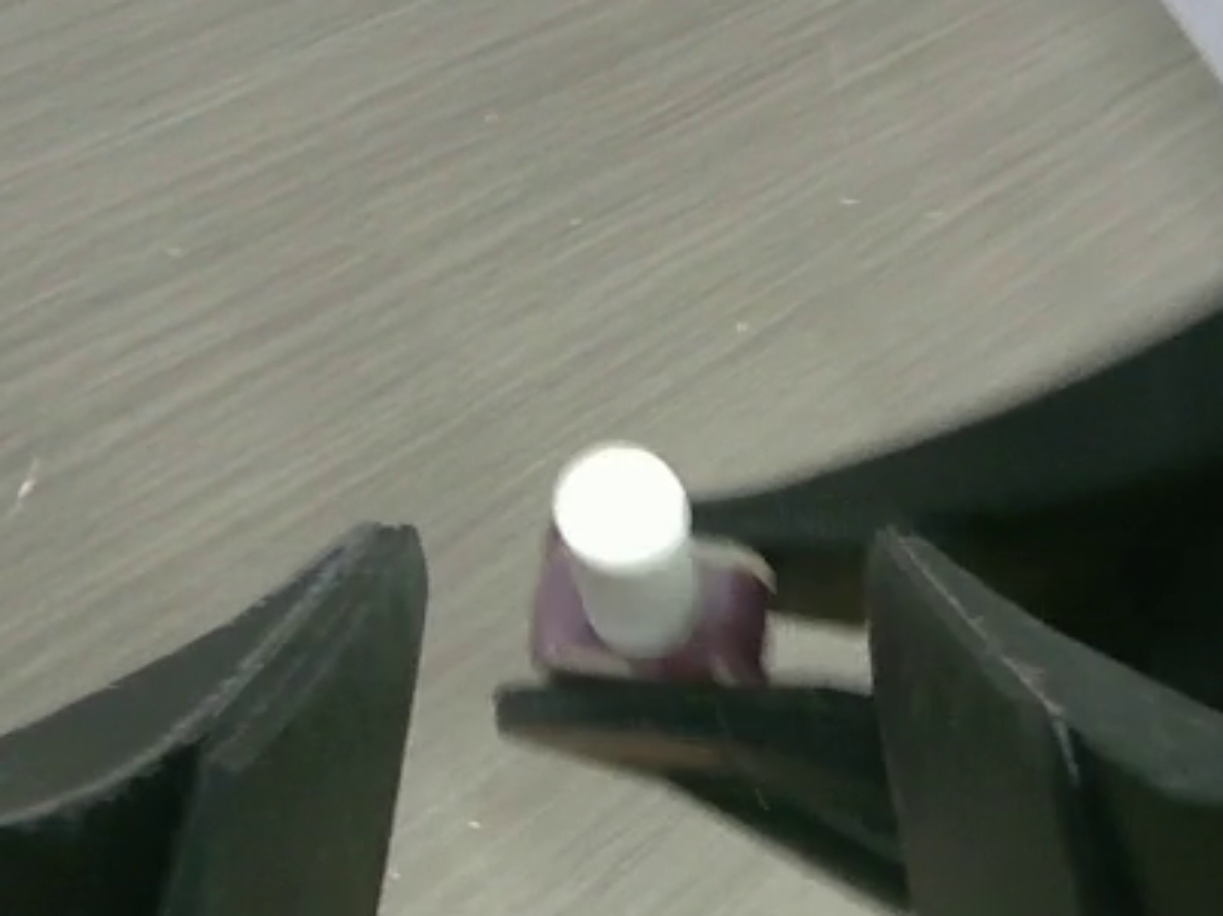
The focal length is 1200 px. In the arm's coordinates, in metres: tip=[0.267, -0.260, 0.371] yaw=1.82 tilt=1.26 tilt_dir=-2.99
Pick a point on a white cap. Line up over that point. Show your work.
White cap: pixel (623, 523)
Going straight down, the gripper lands at: (643, 552)
Error right in the picture ≈ -0.004 m
Error up in the picture ≈ 0.002 m
Picture right, in the arm's axes = (cos(yaw), sin(yaw)) = (cos(1.82), sin(1.82)) = (-0.247, 0.969)
Picture up, in the arm's axes = (-sin(yaw), cos(yaw)) = (-0.969, -0.247)
Move = error right × picture right + error up × picture up = -0.004 × (-0.247, 0.969) + 0.002 × (-0.969, -0.247) = (-0.001, -0.004) m
New position = tip + move = (0.267, -0.260) + (-0.001, -0.004) = (0.266, -0.264) m
Distance to move = √((-0.001)² + (-0.004)²) = 0.004 m
Lined up to begin with (within 0.02 m)? 0.004 < 0.02, so yes
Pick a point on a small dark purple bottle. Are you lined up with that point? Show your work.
Small dark purple bottle: pixel (638, 599)
Going straight down, the gripper lands at: (643, 552)
Error right in the picture ≈ 0.002 m
Error up in the picture ≈ -0.005 m
Picture right, in the arm's axes = (cos(yaw), sin(yaw)) = (cos(1.82), sin(1.82)) = (-0.247, 0.969)
Picture up, in the arm's axes = (-sin(yaw), cos(yaw)) = (-0.969, -0.247)
Move = error right × picture right + error up × picture up = 0.002 × (-0.247, 0.969) + (-0.005) × (-0.969, -0.247) = (0.004, 0.003) m
New position = tip + move = (0.267, -0.260) + (0.004, 0.003) = (0.271, -0.257) m
Distance to move = √(0.004² + 0.003²) = 0.005 m
Lined up (within 0.02 m)? 0.005 < 0.02, so yes
